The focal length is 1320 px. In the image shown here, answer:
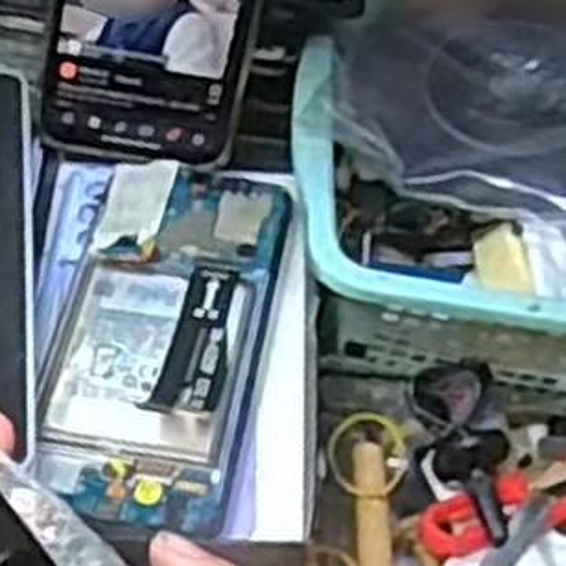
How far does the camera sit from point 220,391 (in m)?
0.427

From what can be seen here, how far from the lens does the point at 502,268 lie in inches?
19.55

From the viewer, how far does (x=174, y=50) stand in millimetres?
483

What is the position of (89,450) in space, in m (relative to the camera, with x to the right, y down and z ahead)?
(-0.062, 0.054, 0.415)

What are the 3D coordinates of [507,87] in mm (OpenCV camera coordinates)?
(86, -75, 518)

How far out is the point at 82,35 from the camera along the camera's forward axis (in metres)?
0.477

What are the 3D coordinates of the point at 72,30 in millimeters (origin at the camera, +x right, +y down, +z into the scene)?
(-76, -92, 476)

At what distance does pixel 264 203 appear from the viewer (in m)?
0.487

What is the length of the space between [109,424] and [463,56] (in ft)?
0.696

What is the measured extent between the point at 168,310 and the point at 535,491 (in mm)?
140

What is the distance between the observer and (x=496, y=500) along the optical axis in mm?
445

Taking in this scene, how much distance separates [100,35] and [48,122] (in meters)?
0.040

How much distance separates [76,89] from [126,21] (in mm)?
33

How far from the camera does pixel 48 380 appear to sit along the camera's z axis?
432 millimetres

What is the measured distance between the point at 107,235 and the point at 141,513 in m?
0.117

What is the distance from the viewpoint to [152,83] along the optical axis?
1.606ft

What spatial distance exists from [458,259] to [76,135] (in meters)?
0.156

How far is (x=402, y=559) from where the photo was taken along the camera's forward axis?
17.95 inches
